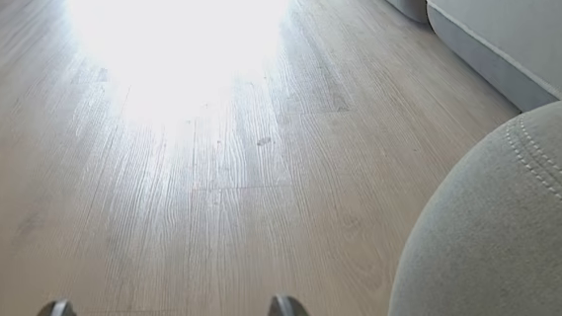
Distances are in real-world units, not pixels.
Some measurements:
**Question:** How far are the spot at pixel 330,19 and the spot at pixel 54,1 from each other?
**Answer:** Approximately 1.30 metres.

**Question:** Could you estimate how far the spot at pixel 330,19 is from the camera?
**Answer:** Roughly 1.78 metres from the viewpoint.

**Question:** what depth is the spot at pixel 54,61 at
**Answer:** It's 1.52 metres away.

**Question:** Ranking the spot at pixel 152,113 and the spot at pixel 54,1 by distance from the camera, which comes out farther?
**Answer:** It would be the spot at pixel 54,1.

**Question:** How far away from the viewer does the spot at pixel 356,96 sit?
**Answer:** Somewhere near 1.23 metres.

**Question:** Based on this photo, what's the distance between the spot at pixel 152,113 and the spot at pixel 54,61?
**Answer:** Looks like 0.58 metres.

